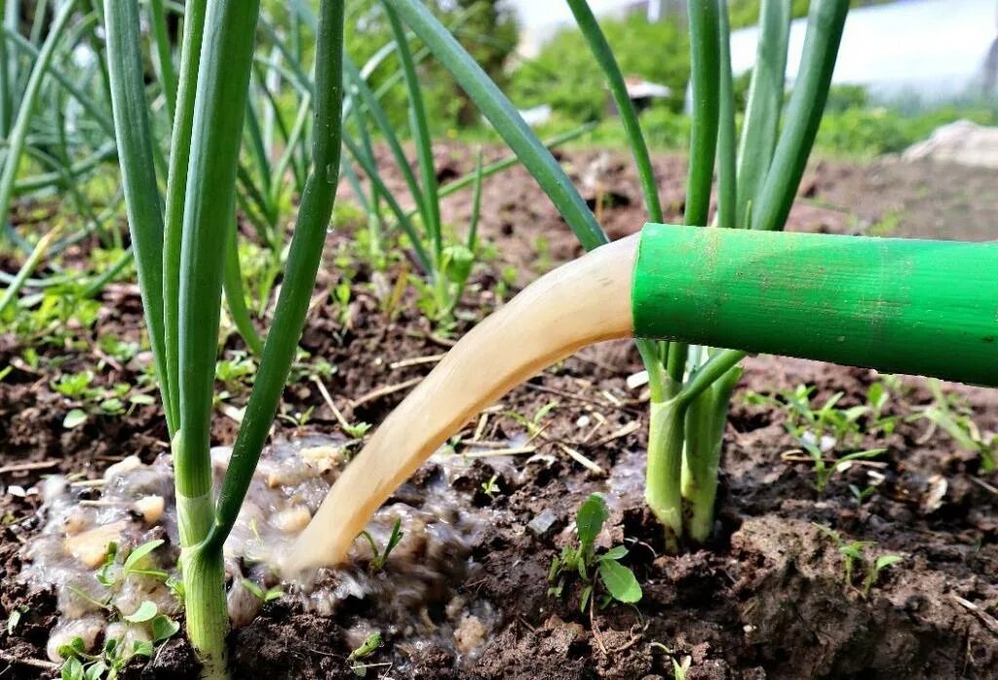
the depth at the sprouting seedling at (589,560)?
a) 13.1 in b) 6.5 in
a)
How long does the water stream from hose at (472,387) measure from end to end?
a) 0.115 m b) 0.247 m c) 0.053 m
a)
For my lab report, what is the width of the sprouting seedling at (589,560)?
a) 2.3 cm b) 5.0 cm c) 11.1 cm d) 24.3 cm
a)
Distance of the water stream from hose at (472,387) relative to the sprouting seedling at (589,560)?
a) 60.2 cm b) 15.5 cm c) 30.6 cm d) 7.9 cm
d)
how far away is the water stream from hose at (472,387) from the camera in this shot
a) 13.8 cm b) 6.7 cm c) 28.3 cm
c)
